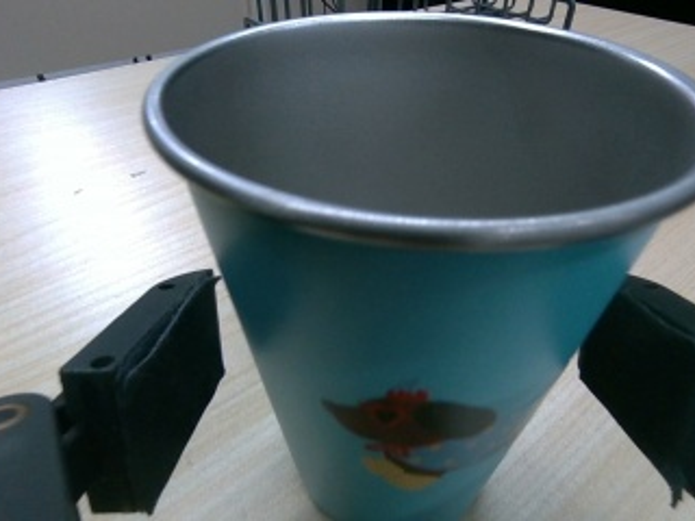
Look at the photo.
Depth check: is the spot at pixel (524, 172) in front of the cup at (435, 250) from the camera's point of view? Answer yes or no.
no
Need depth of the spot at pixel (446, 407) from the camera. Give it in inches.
2.8 inches
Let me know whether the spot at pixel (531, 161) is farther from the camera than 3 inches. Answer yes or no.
yes
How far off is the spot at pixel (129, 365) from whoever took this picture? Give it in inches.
2.7 inches
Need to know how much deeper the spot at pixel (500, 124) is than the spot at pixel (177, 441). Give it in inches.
1.2 inches
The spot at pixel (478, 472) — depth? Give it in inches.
3.9 inches
